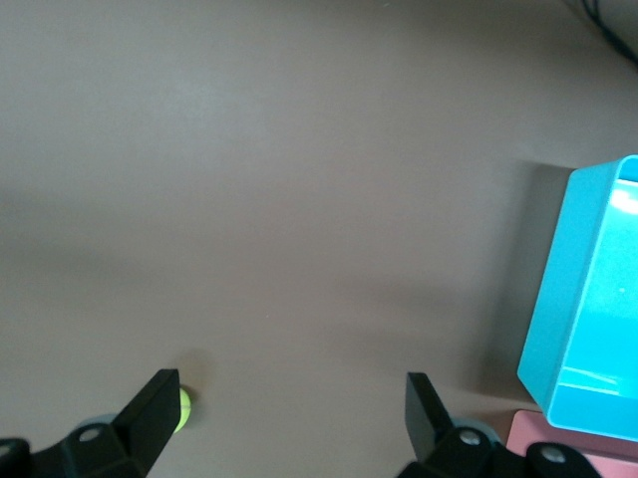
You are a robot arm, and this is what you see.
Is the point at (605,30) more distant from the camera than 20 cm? yes
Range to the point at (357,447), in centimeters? 56.8
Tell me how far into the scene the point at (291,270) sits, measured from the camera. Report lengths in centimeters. 53.2
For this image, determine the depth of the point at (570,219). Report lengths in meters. 0.483
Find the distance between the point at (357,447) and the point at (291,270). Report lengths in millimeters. 285
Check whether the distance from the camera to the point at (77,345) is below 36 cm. no
